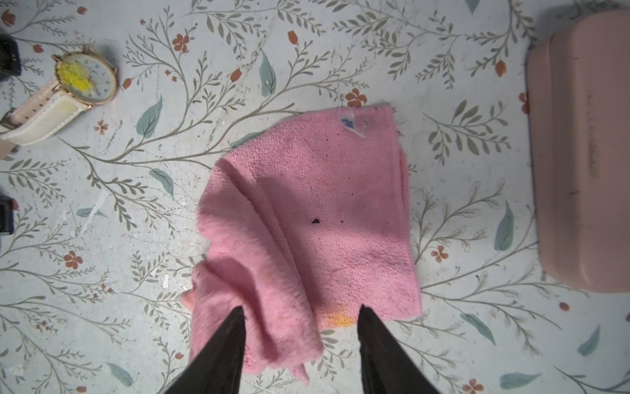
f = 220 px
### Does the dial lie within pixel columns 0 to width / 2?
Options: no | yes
yes

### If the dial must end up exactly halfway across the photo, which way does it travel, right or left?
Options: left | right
right

